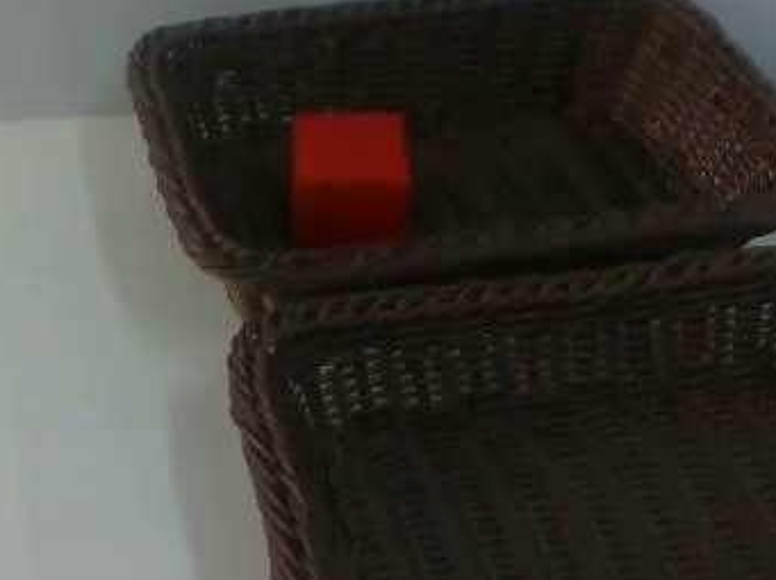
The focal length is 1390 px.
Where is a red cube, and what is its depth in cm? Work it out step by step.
Position in the image: (349, 155)
Edges: (294, 179), (408, 179)
Size in pixels = 408 − 294 = 114 px
Actual size ≈ 4.9 cm
Distance = focal length × actual size ÷ size in pixels = 1390 × 4.9 ÷ 114 = 59.7 cm
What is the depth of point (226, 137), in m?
0.70
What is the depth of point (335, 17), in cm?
69.3
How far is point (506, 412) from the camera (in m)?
0.57
